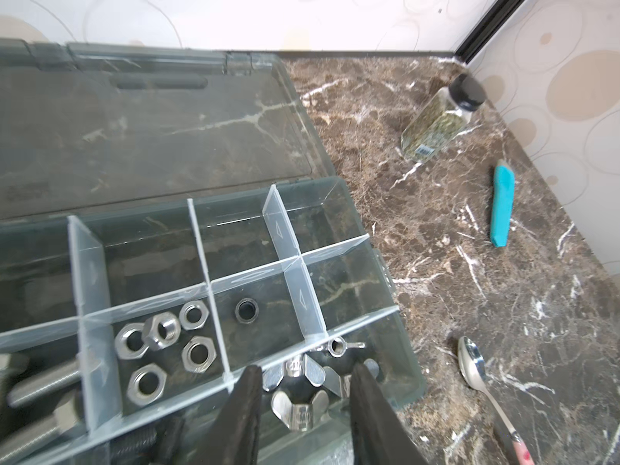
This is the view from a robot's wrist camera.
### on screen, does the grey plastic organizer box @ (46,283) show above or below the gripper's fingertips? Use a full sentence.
In the image, the grey plastic organizer box @ (46,283) is above the gripper's fingertips.

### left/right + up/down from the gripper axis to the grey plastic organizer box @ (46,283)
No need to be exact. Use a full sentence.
Aligning the claw with the grey plastic organizer box @ (46,283) in the gripper frame takes 20 centimeters to the left and 3 centimeters down.

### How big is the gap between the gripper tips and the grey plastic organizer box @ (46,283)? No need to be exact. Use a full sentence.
The grey plastic organizer box sits 22 centimeters from the gripper's fingertips.

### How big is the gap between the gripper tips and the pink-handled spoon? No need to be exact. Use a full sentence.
The pink-handled spoon sits 27 centimeters from the gripper's fingertips.

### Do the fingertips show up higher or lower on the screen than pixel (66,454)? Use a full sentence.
The fingertips are higher in the picture.

